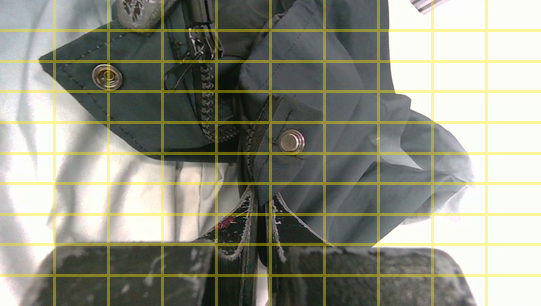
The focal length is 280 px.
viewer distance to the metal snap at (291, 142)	110 millimetres
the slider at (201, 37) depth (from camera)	91 millimetres
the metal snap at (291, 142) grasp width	10 millimetres
